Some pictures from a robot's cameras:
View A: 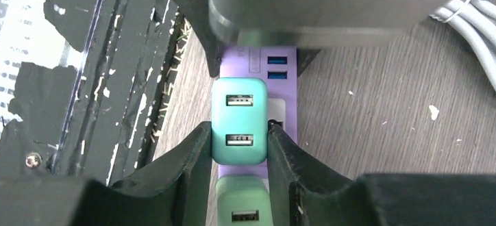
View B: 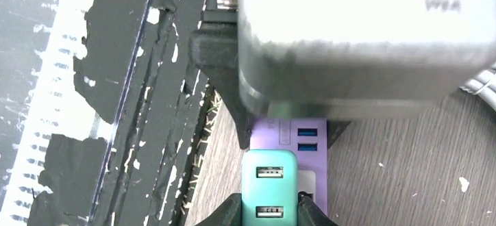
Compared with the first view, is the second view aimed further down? No.
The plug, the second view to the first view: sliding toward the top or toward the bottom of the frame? Toward the top.
